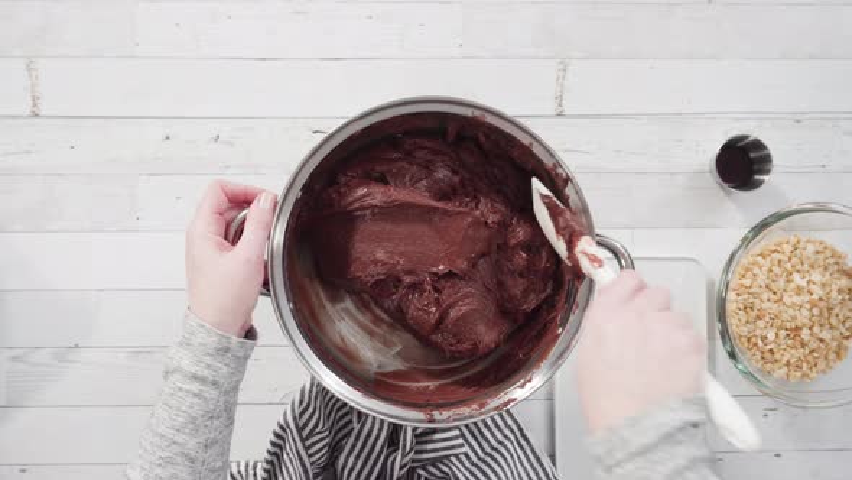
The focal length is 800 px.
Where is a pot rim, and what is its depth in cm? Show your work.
Location: (337, 379)
Endpoints: (371, 110), (464, 422)
Size in the image = sqrt((464 - 371)^2 + (422 - 110)^2) = 326 px
Physical size: about 25.0 cm
Distance = focal length * physical size / size in the image = 800 * 25.0 / 326 = 61.3 cm
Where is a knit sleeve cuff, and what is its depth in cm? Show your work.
Location: (213, 352)
Endpoints: (178, 341), (247, 362)
Size in the image = sqrt((247 - 178)^2 + (362 - 341)^2) = 72 px
Physical size: about 5.5 cm
Distance = focal length * physical size / size in the image = 800 * 5.5 / 72 = 61.1 cm
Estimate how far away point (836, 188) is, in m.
0.905
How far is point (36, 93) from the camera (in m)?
0.855
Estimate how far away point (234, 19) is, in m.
0.859
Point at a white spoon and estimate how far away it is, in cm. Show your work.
Location: (605, 275)
Endpoints: (533, 177), (758, 446)
Size in the image = sqrt((758 - 533)^2 + (446 - 177)^2) = 351 px
Physical size: about 25.5 cm
Distance = focal length * physical size / size in the image = 800 * 25.5 / 351 = 58.1 cm
